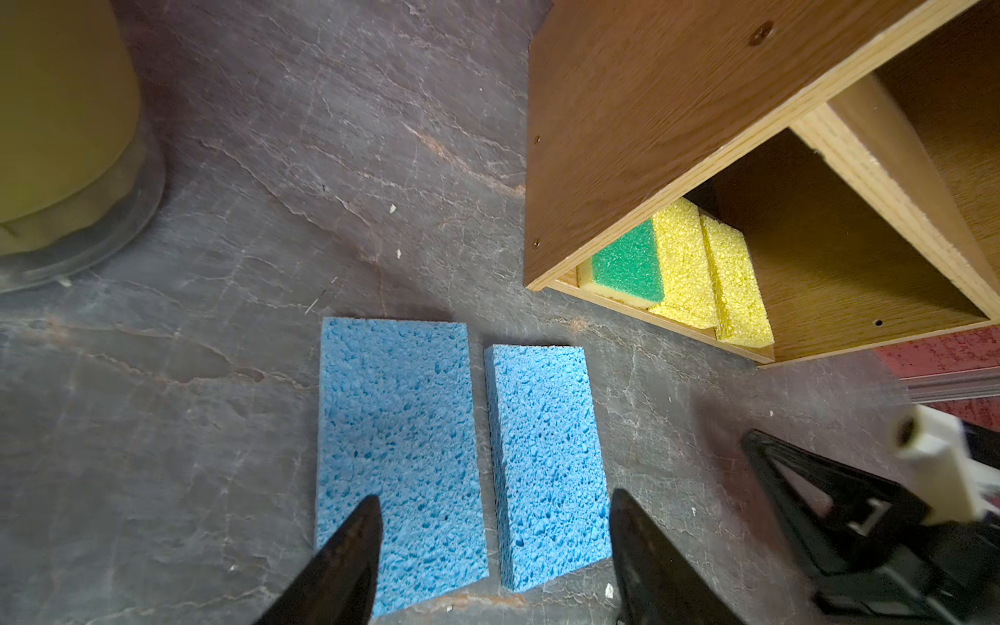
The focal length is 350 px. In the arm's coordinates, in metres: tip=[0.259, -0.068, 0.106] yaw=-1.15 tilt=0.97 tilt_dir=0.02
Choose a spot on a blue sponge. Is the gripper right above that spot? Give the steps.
Blue sponge: pixel (397, 430)
Spot straight below the gripper: (400, 496)
Gap right in the picture ≈ -0.003 m
Gap up in the picture ≈ 0.027 m
Picture right, in the arm's axes = (cos(yaw), sin(yaw)) = (cos(-1.15), sin(-1.15)) = (0.408, -0.913)
Picture up, in the arm's axes = (-sin(yaw), cos(yaw)) = (0.913, 0.408)
Move = gap right × picture right + gap up × picture up = -0.003 × (0.408, -0.913) + 0.027 × (0.913, 0.408) = (0.023, 0.014) m
New position = tip + move = (0.259, -0.068) + (0.023, 0.014) = (0.282, -0.054) m
Distance to move = √(0.023² + 0.014²) = 0.027 m
Lined up (within 0.02 m)? 0.027 ≥ 0.02, so no
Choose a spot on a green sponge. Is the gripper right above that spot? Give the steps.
Green sponge: pixel (620, 274)
Spot straight below the gripper: (400, 496)
Gap right in the picture ≈ 0.139 m
Gap up in the picture ≈ 0.131 m
Picture right, in the arm's axes = (cos(yaw), sin(yaw)) = (cos(-1.15), sin(-1.15)) = (0.408, -0.913)
Picture up, in the arm's axes = (-sin(yaw), cos(yaw)) = (0.913, 0.408)
Move = gap right × picture right + gap up × picture up = 0.139 × (0.408, -0.913) + 0.131 × (0.913, 0.408) = (0.176, -0.073) m
New position = tip + move = (0.259, -0.068) + (0.176, -0.073) = (0.435, -0.141) m
Distance to move = √(0.176² + (-0.073)²) = 0.191 m
Lined up (within 0.02 m)? 0.191 ≥ 0.02, so no
